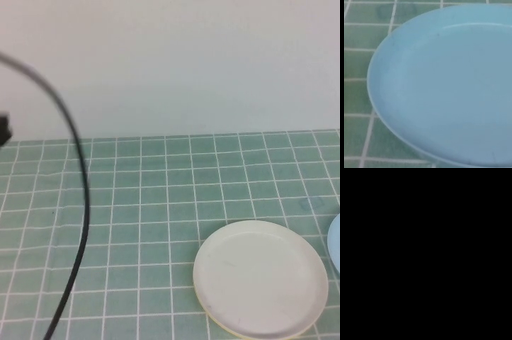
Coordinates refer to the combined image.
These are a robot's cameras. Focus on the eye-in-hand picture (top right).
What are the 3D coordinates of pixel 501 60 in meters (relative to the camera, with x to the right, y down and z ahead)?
(0.063, -0.021, 0.362)

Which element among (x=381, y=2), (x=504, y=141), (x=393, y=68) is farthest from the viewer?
(x=381, y=2)

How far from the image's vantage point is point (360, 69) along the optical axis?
0.36m

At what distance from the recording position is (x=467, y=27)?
0.39 metres

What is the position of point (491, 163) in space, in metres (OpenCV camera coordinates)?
(0.043, 0.054, 0.289)

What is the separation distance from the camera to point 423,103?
0.33m

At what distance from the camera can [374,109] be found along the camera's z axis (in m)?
0.33

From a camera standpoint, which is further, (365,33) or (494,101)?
(365,33)

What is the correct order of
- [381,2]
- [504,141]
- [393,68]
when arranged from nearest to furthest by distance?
[504,141] → [393,68] → [381,2]

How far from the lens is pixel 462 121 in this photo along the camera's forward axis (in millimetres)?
315

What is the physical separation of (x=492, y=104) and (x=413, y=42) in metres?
0.10

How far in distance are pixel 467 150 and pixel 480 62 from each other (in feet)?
0.30

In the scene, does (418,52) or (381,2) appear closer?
(418,52)

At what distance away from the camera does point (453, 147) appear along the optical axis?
299 mm

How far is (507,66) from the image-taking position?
0.36 metres

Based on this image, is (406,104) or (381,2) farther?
(381,2)

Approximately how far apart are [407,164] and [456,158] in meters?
0.03

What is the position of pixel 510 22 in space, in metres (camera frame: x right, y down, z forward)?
(0.078, -0.059, 0.393)

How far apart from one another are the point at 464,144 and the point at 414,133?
0.121ft

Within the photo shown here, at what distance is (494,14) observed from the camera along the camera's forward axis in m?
0.40

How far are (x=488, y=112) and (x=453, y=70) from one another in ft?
0.17

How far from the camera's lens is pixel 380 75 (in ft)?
1.12
